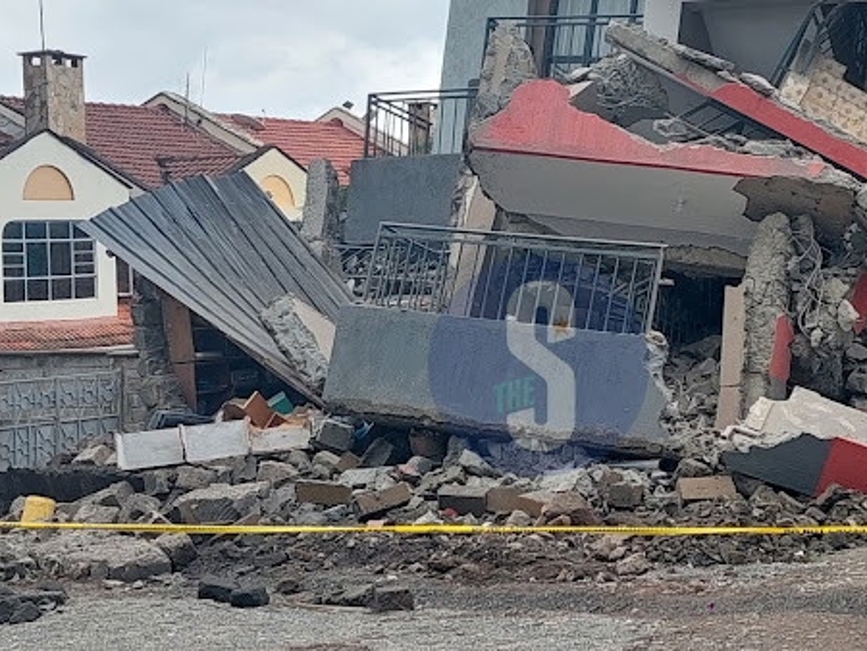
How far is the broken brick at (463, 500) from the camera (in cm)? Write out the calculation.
Edge pixels: (436, 498), (487, 502)
True span ≈ 35.2 cm
Span in the image = √((487 − 436)² + (502 − 498)²) = 51 px
Focal length ≈ 1840 px
Depth = focal length × true span ÷ span in the image = 1840 × 35.2 ÷ 51 = 1270.0 cm
